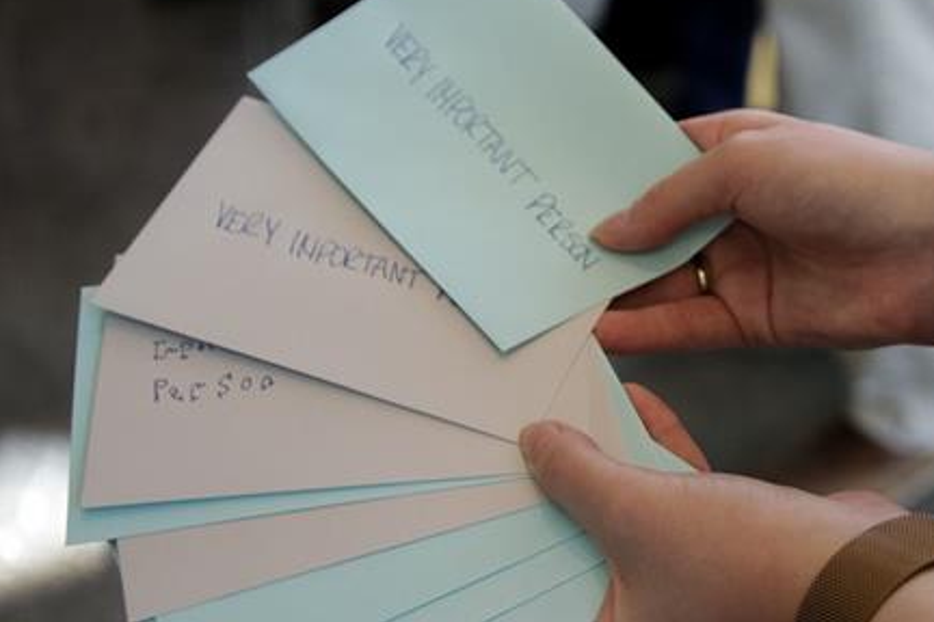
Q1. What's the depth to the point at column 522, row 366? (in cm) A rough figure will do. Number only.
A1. 92

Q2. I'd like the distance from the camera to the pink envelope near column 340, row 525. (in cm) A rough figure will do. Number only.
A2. 89

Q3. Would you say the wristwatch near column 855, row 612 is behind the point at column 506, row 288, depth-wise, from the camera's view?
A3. no

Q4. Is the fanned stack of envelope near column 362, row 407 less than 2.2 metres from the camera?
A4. yes

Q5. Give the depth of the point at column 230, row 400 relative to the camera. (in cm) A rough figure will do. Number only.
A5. 91

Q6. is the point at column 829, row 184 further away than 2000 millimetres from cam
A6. no

